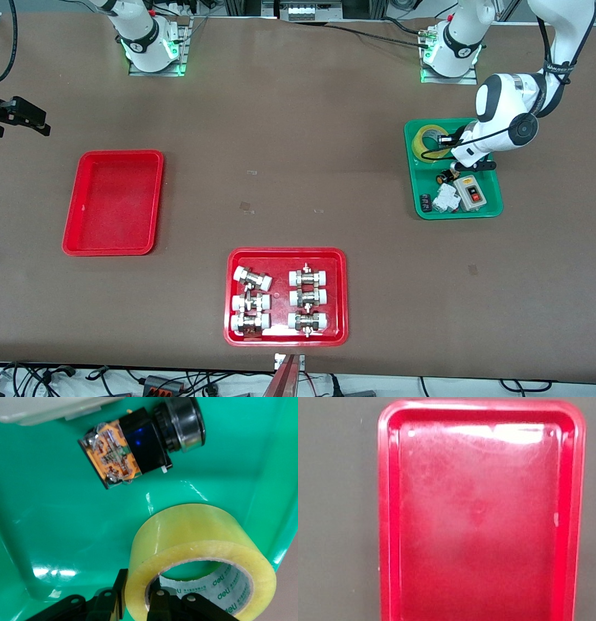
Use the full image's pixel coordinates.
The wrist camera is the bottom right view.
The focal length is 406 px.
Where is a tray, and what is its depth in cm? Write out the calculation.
Pixel: (481, 525)
Opposite edges: (379, 523), (580, 525)
Apparent span = sqrt((580 - 379)^2 + (525 - 523)^2) = 201 px
Physical span: about 26.4 cm
Depth = focal length * physical span / apparent span = 406 * 26.4 / 201 = 53.3 cm
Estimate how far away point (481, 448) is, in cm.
54.3
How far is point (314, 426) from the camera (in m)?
0.548
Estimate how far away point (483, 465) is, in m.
0.547
